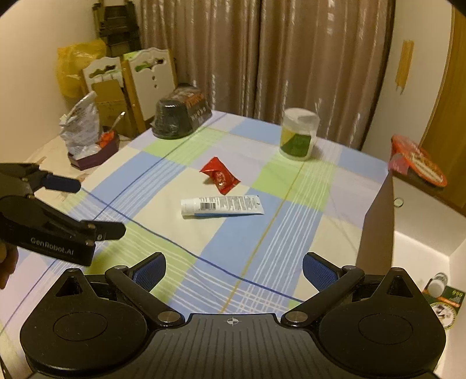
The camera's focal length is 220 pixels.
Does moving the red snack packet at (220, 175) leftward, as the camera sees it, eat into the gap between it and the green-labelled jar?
No
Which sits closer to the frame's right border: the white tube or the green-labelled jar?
The green-labelled jar
